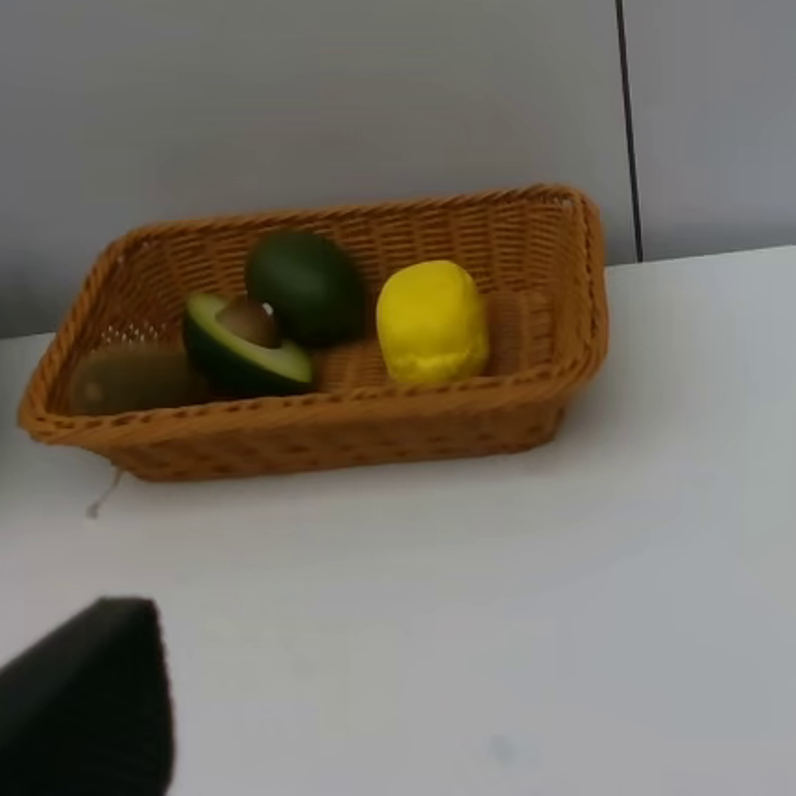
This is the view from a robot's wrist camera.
what length is the tan basket
Use millimetres. 298 mm
Distance of the tan basket from the lens? Use millimetres. 548 mm
